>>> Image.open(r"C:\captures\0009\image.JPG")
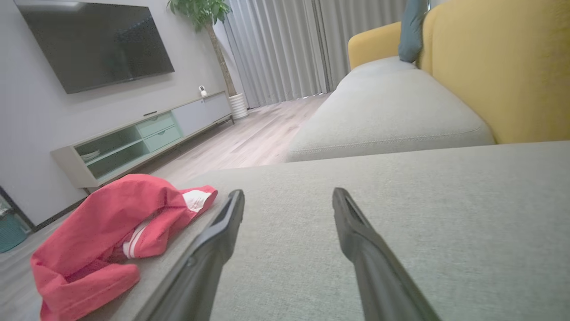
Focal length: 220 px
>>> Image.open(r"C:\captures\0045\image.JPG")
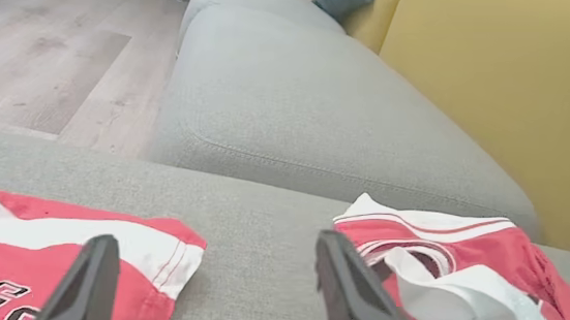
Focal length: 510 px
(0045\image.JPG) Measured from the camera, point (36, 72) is 1.59m away.
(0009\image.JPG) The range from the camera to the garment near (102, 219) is 0.32m.
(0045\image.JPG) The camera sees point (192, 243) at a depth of 0.31m.
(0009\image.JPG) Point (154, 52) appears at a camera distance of 2.50m.
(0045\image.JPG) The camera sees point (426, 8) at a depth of 1.47m.
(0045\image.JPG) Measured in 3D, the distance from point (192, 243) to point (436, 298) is 0.15m.
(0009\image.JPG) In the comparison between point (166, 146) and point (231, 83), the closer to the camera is point (166, 146).
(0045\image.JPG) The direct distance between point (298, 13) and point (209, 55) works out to 0.88m.
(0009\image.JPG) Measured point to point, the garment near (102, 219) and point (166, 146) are 2.26m apart.
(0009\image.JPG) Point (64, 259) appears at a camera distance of 0.27m.
